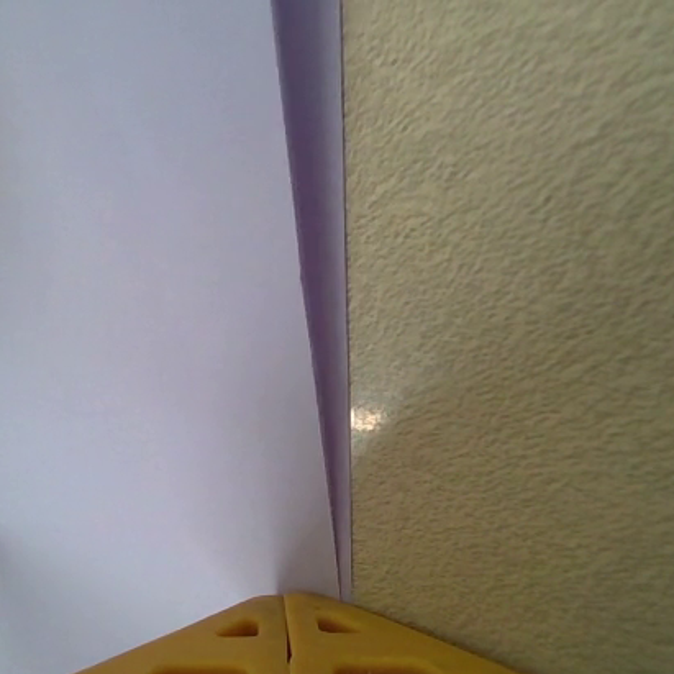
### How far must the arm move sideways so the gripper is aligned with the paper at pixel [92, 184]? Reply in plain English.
Laterally, the paper at pixel [92, 184] lies away from the gripper tips by 0.026 m left.

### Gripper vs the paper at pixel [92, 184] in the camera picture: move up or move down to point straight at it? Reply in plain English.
Seen from the hand camera, aiming at the paper at pixel [92, 184] calls for a shift up.

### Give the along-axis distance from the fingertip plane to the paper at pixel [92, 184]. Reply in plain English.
Projected onto the approach axis, the distance from the fingertips to the paper at pixel [92, 184] comes to 0.014 m.

